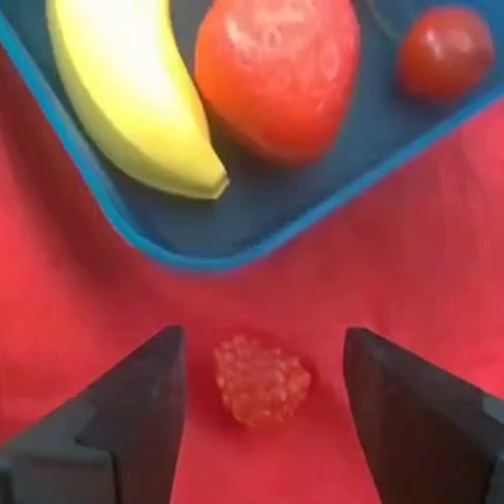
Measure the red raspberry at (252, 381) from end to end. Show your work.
Real span ≈ 2.7 cm
Edge pixels: (215, 364), (301, 404)
Span in the image = √((301 − 215)² + (404 − 364)²) = 95 px
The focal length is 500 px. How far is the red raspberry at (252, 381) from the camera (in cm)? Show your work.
Depth = focal length × real span / span in the image = 500 × 2.7 / 95 = 14.2 cm
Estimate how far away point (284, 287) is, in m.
0.149
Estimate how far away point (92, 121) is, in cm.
12.8
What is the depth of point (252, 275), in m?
0.148
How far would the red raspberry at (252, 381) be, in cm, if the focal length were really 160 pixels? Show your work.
Depth = focal length × real span / span in the image = 160 × 2.7 / 95 = 4.5 cm
